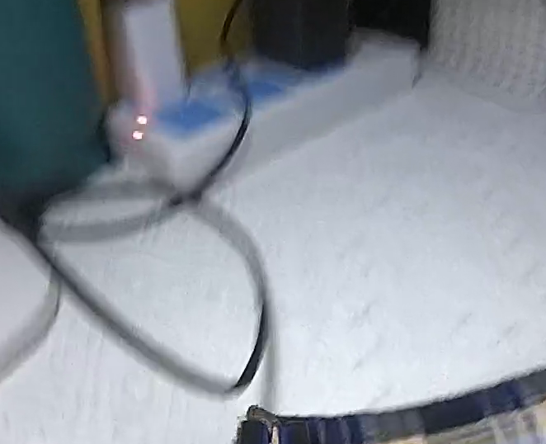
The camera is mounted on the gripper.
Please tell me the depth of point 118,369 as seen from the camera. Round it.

16 cm

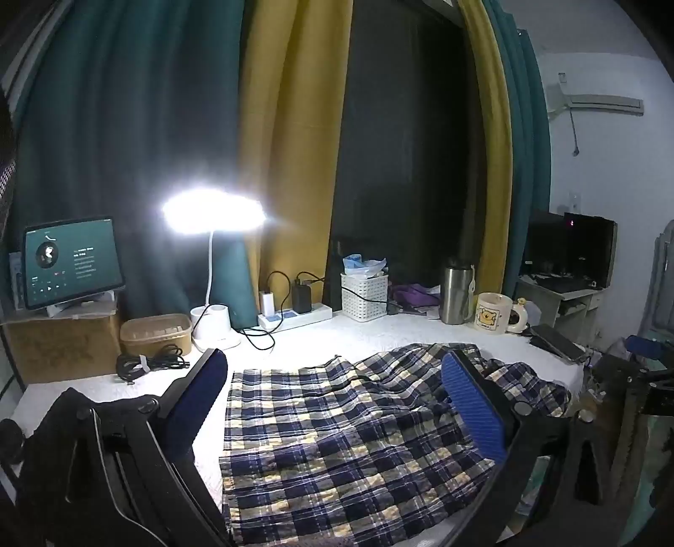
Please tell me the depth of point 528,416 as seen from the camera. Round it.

5 cm

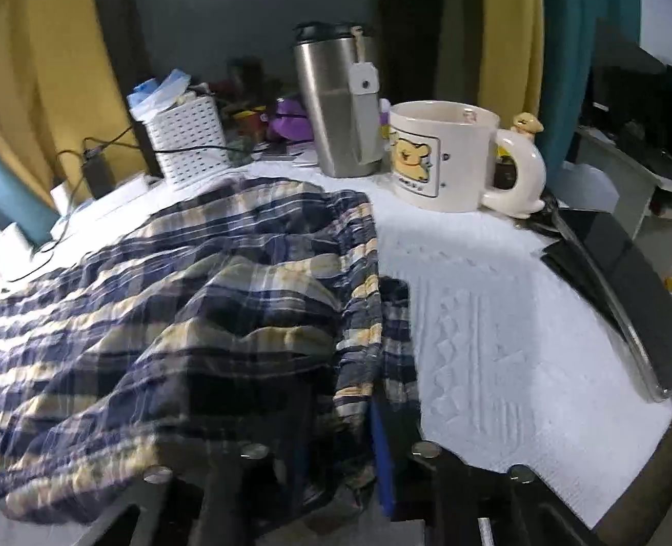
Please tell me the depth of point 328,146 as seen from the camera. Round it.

31 cm

